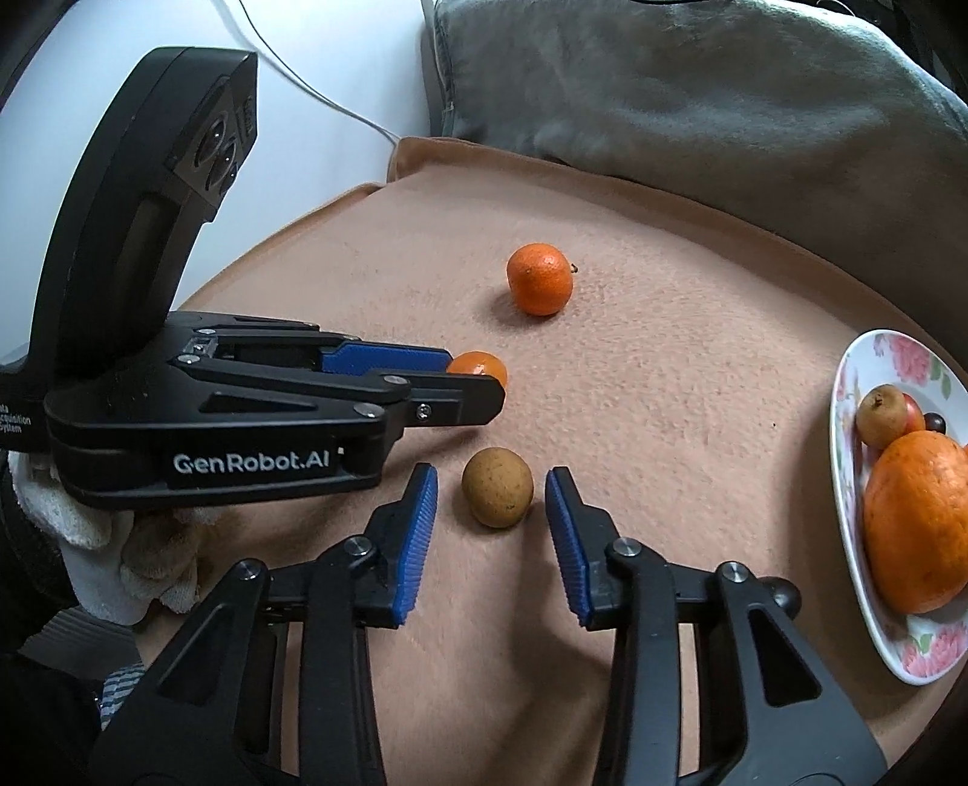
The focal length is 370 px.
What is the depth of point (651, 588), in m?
0.06
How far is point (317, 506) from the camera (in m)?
0.14
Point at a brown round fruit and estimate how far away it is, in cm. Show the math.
Location: (495, 484)
Edges: (497, 447), (497, 528)
Span in pixels = 528 - 447 = 81 px
Actual span: about 2.8 cm
Distance from the camera = focal length * actual span / span in pixels = 370 * 2.8 / 81 = 12.8 cm
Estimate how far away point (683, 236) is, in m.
0.21
